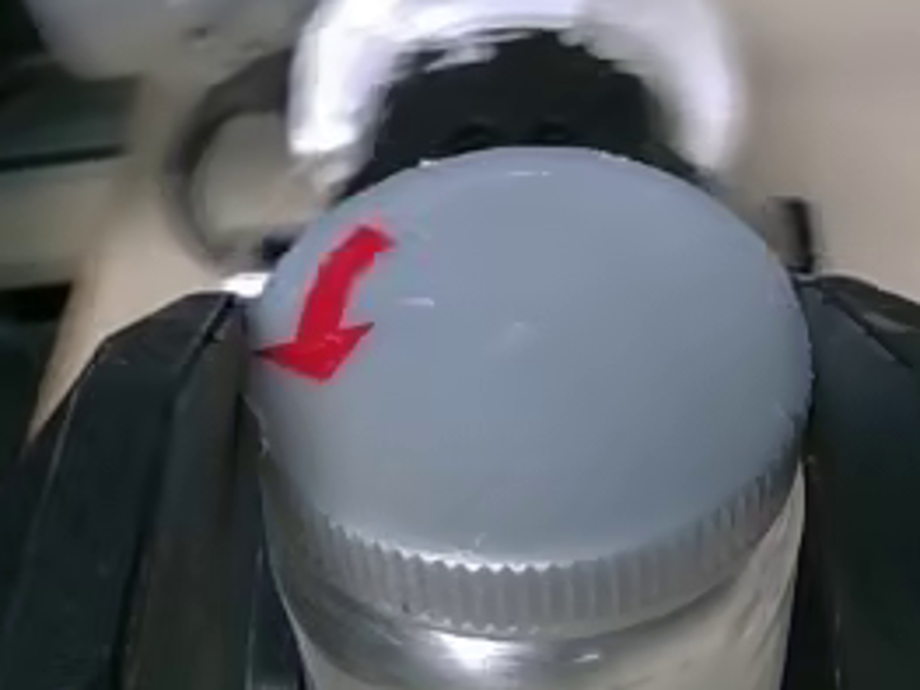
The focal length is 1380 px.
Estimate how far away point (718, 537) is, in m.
0.114
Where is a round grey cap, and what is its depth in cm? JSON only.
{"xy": [536, 359], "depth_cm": 11.9}
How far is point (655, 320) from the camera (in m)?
0.120
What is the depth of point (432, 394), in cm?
11.9
